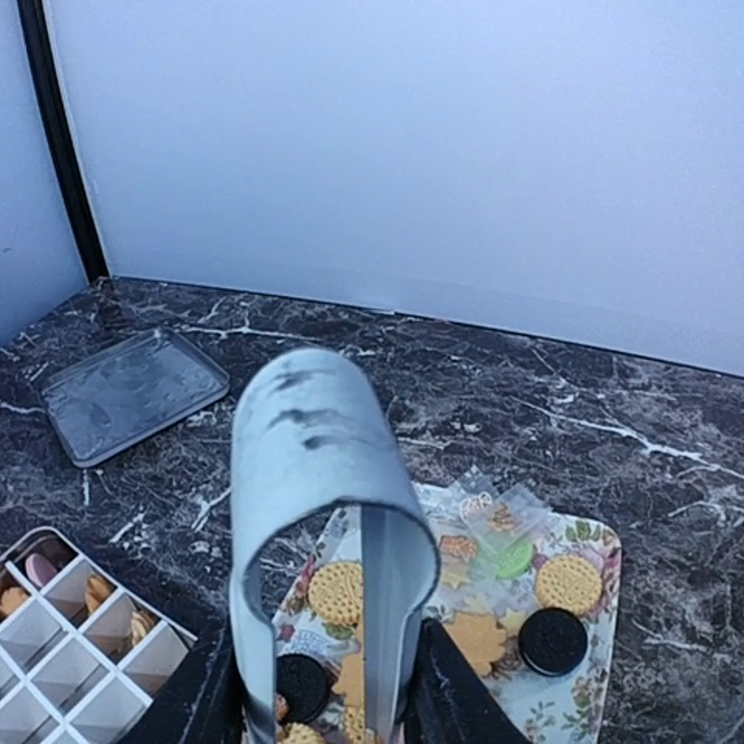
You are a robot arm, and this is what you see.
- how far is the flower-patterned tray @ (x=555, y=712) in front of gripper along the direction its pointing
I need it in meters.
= 0.077
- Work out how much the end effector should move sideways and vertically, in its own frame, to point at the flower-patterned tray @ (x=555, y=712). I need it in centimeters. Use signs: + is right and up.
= (+13.8, -20.1)
